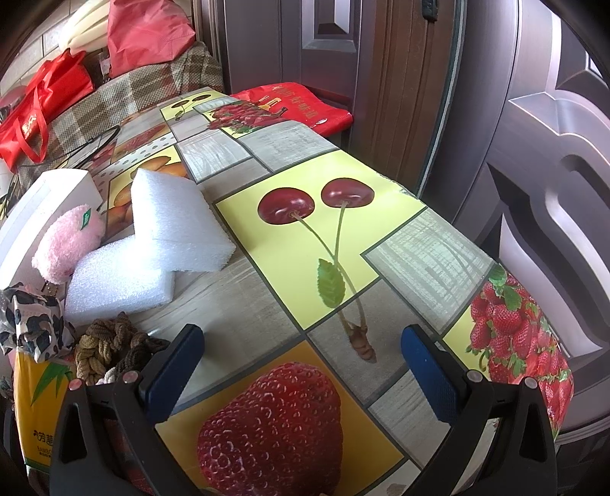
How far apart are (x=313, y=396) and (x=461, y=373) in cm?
6.1

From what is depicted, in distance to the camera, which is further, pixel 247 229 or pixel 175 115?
pixel 175 115

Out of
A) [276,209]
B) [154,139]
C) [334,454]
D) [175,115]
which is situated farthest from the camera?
[175,115]

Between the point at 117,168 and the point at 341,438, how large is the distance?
0.351 metres

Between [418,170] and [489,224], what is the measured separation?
7.37 inches

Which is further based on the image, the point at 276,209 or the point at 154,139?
the point at 154,139

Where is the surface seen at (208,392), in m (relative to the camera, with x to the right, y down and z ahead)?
(-0.043, 0.061, 0.089)

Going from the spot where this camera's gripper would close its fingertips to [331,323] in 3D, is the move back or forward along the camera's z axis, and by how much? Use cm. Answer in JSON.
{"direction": "back", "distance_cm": 2.0}

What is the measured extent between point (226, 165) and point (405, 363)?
0.201 m

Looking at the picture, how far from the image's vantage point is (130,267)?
10.8 centimetres

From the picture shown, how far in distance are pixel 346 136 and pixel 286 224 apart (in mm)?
467

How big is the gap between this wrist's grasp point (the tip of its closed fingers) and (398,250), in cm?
6.9

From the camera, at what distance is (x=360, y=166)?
182mm

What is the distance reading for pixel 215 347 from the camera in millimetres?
102

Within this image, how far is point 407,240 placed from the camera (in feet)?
0.439

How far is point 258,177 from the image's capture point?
0.178 metres

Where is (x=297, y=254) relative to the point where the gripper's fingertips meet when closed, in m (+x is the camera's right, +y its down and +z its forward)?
(-0.004, -0.039, 0.003)

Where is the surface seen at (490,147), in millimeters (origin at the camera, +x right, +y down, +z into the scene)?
(288, -169, 243)

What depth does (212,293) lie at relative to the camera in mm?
119

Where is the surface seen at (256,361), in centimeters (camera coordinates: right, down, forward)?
(-2.1, 4.7, 9.9)

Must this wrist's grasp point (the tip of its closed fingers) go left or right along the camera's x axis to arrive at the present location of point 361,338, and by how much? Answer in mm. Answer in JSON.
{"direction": "right", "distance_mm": 26}

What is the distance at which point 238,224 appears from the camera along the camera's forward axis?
0.148 metres

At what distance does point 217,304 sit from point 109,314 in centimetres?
6.9

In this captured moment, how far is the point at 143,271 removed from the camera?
10.6cm

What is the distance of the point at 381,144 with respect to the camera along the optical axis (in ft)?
0.978

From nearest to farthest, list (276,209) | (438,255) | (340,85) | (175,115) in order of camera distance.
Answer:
(438,255), (276,209), (175,115), (340,85)

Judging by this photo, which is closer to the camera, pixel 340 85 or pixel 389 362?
pixel 389 362
